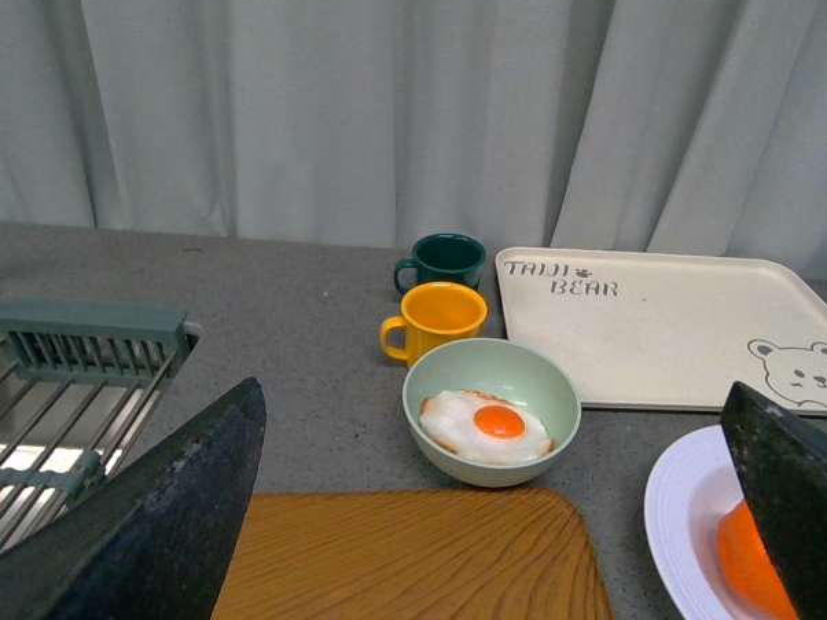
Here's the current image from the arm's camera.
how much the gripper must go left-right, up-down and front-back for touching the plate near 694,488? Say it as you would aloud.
right: eighteen centimetres, down: twenty-five centimetres and forward: nineteen centimetres
